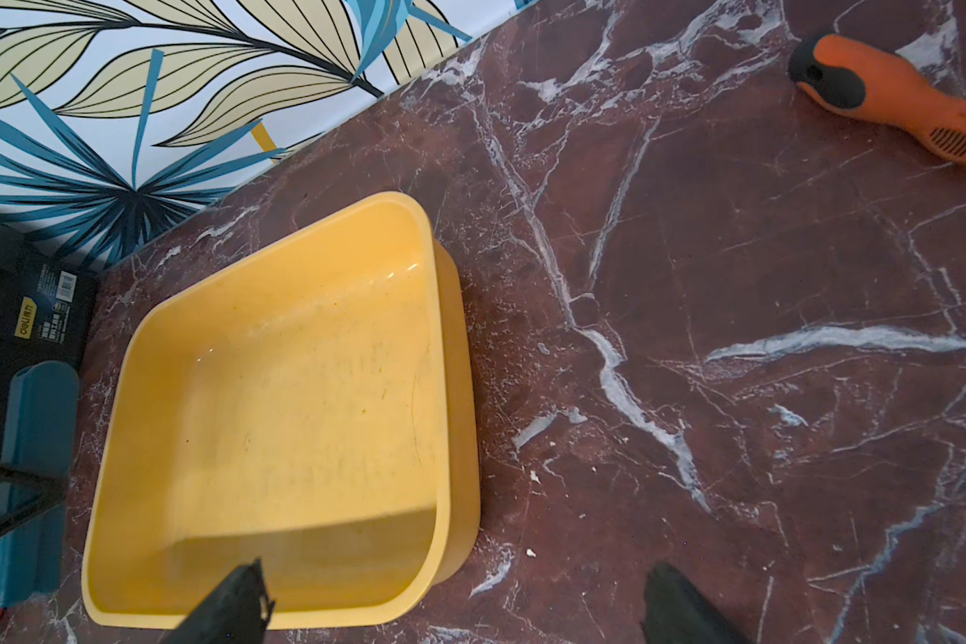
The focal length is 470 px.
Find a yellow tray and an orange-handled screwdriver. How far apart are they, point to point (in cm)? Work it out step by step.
Yellow tray: at (291, 450), depth ≈ 39.5 cm
Orange-handled screwdriver: at (861, 81), depth ≈ 23.8 cm
Gap in the image plane ≈ 40.5 cm
Depth gap = 39.5 − 23.8 = 15.7 cm
Total distance = √(gap in the image plane² + depth gap²) = √(40.5² + 15.7²) = 43.4 cm
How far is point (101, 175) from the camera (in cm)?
59.2
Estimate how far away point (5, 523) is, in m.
0.284
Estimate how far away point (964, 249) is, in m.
0.220
